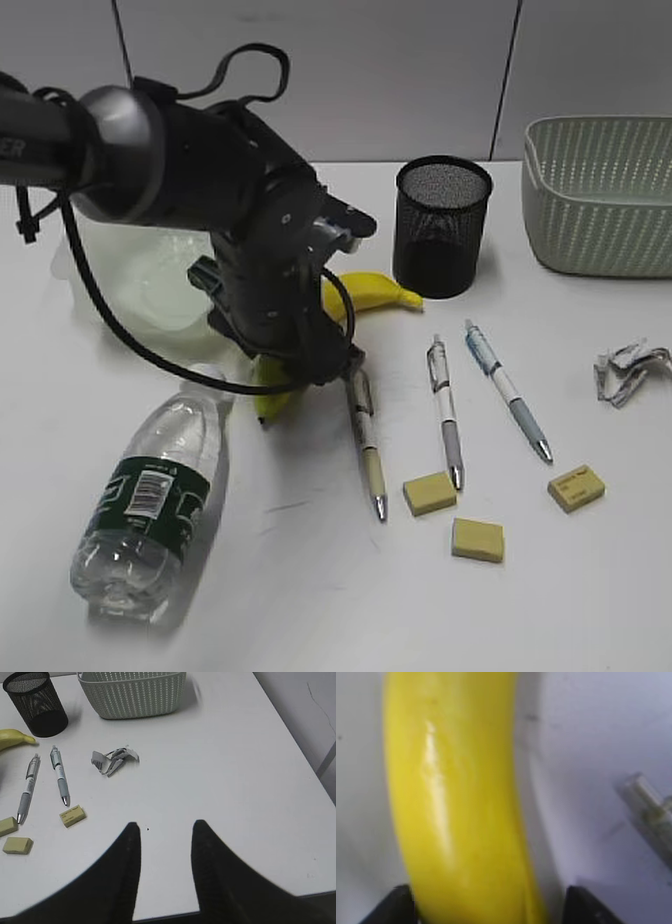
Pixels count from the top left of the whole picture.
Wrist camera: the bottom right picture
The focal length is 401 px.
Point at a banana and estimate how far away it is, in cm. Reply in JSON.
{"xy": [463, 805], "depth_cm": 9.9}
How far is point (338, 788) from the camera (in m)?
0.14
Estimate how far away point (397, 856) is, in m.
0.14
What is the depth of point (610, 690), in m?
0.12
